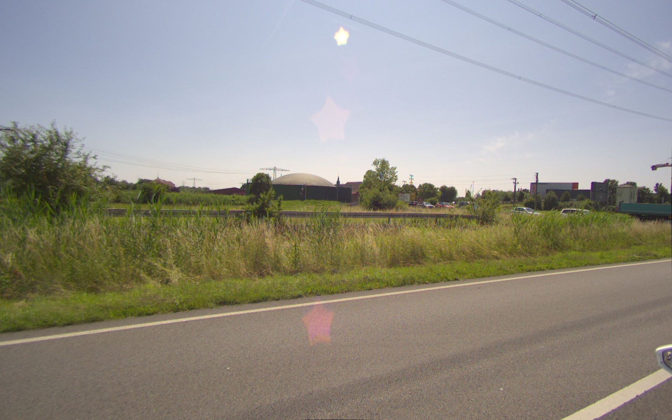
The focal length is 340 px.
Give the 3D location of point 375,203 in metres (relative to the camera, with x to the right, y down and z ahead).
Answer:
(6.18, -1.40, 57.51)

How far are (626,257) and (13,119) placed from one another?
21.7 metres

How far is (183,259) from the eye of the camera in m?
7.33

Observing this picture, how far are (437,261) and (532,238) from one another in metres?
6.53

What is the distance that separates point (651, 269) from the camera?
9643mm

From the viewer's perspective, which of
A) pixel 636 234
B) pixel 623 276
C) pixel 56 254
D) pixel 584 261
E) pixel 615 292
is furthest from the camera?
pixel 636 234

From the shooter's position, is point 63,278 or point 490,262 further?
point 490,262

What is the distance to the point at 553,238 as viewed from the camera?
14892 mm

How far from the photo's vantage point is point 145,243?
7.55 metres

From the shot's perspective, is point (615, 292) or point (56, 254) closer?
point (56, 254)

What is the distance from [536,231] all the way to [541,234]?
0.23 metres

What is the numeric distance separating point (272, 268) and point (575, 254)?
10094mm

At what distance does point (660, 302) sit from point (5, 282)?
10.9 meters

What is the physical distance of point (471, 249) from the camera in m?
11.6

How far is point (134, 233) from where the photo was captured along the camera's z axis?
318 inches

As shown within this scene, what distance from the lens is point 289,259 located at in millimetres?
8325

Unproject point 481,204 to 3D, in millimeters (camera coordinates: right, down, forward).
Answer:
(10439, -533, 25114)

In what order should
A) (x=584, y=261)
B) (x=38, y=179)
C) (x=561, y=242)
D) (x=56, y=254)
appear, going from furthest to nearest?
(x=561, y=242), (x=38, y=179), (x=584, y=261), (x=56, y=254)

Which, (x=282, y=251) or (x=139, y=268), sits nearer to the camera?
(x=139, y=268)

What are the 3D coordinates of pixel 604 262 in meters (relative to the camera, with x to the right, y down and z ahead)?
(8.32, 1.50, 10.78)

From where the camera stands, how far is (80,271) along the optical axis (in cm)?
626

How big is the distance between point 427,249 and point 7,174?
569 inches

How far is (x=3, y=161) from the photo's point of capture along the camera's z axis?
11.6 metres
